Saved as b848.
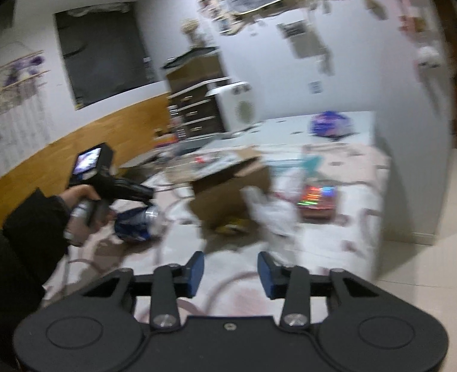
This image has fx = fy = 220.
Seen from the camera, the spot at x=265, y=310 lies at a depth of 19.8 centimetres.
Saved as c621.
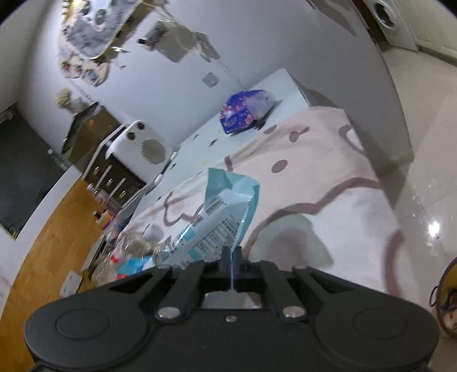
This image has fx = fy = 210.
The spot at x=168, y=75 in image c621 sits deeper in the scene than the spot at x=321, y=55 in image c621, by 13.9 centimetres.
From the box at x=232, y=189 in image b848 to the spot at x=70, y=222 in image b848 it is 27.3 centimetres.
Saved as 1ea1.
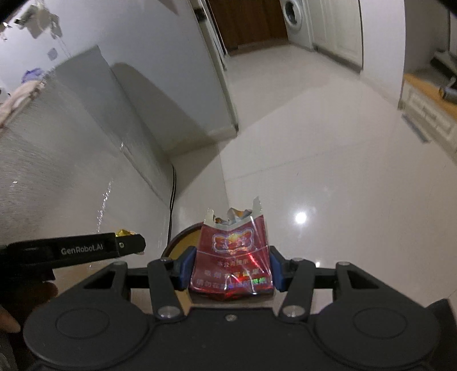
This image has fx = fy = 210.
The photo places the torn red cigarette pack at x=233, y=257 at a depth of 12.1 centimetres.
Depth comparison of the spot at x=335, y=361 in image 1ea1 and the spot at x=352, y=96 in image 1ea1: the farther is the spot at x=352, y=96 in image 1ea1.
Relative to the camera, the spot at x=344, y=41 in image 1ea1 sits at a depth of 118.1 centimetres.
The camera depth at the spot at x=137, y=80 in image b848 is 139.4 centimetres.
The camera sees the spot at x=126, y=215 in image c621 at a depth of 94.8 centimetres.
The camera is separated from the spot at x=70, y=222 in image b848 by 29.9 centimetres.
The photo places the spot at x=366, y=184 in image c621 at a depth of 16.9 centimetres.
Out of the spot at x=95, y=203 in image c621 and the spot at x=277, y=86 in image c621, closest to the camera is the spot at x=277, y=86 in image c621.
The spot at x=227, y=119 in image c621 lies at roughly 47.5 centimetres from the camera.
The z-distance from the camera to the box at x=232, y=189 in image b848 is 31.1 centimetres.
